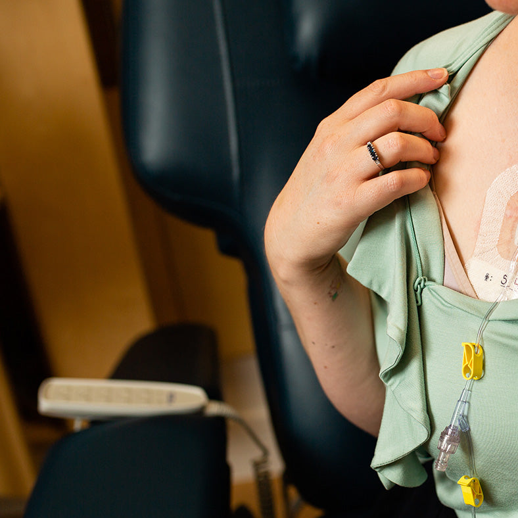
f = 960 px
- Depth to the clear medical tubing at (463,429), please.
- ~59.3 cm
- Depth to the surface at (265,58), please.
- ~74.6 cm
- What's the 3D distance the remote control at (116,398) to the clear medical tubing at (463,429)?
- ~30.6 cm
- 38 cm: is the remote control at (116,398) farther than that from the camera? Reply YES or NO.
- YES
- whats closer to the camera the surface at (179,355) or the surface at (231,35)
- the surface at (231,35)
